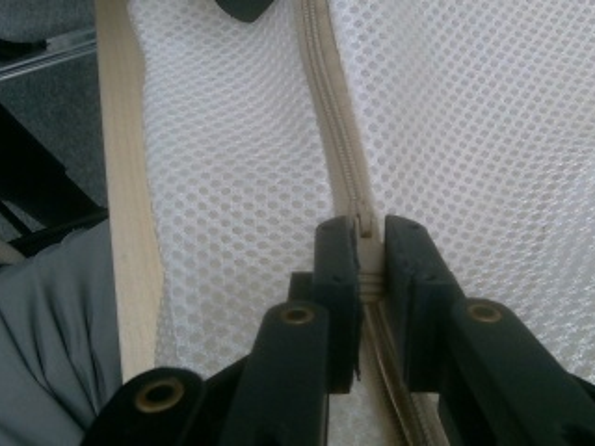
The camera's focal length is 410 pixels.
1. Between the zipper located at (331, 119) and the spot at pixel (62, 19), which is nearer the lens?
The zipper located at (331, 119)
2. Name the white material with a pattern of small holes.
Mesh fabric
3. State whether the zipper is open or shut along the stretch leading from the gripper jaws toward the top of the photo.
The zipper is shut along that stretch.
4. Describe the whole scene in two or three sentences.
Black gripper jaws are positioned around a beige zipper on white mesh fabric, which lies on a pale surface with a wood-like edge. At the left, grey fabric and some dark objects are visible beyond that edge.
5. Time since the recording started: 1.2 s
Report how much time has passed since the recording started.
1.2 s
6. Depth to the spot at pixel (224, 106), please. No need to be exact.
14 centimeters
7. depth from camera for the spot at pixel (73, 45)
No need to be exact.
110 centimeters
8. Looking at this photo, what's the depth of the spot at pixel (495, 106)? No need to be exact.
14 centimeters
